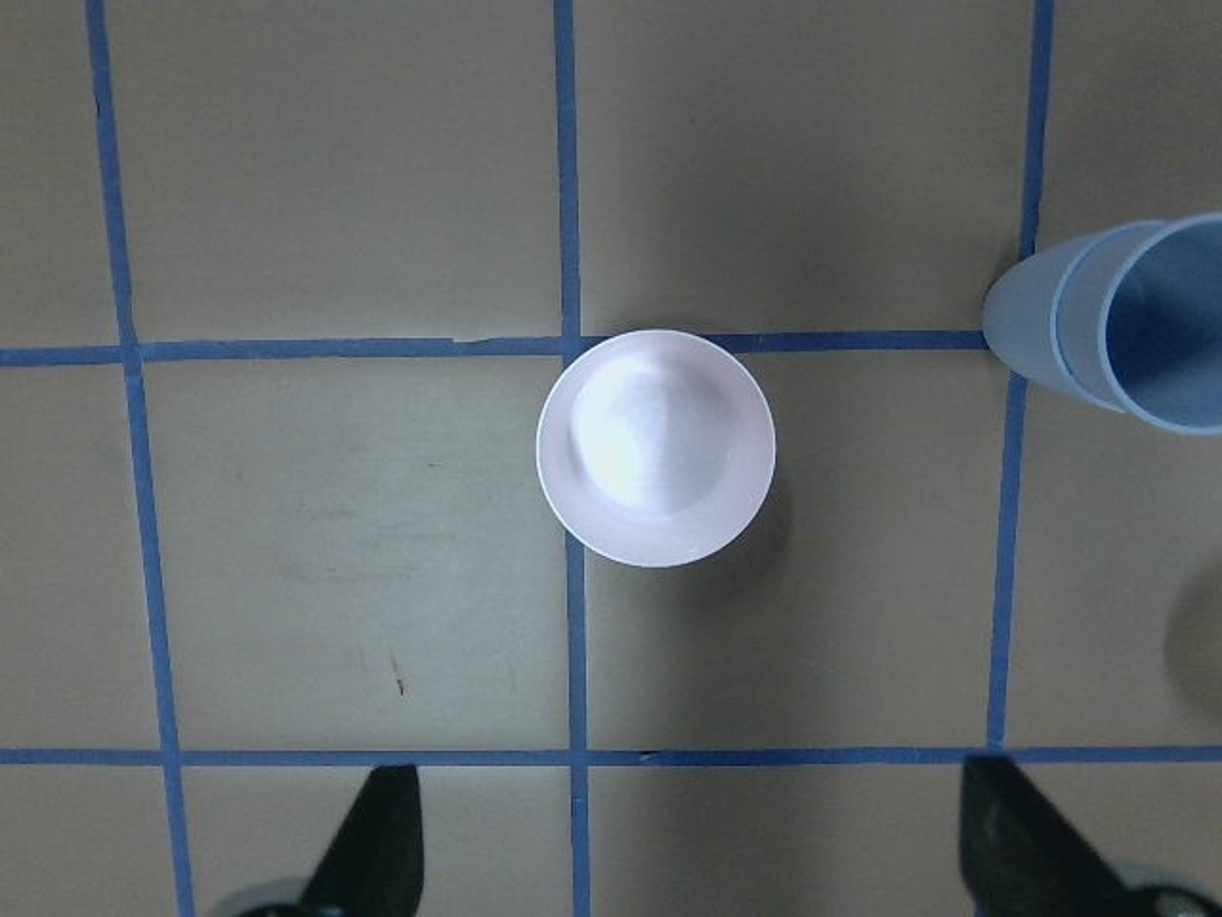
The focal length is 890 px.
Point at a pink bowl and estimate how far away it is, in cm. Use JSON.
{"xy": [655, 446], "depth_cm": 48.1}
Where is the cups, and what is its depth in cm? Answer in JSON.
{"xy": [1127, 327], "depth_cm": 43.1}
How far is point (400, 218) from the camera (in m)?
0.47
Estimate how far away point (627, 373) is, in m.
0.47
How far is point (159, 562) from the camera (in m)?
0.50
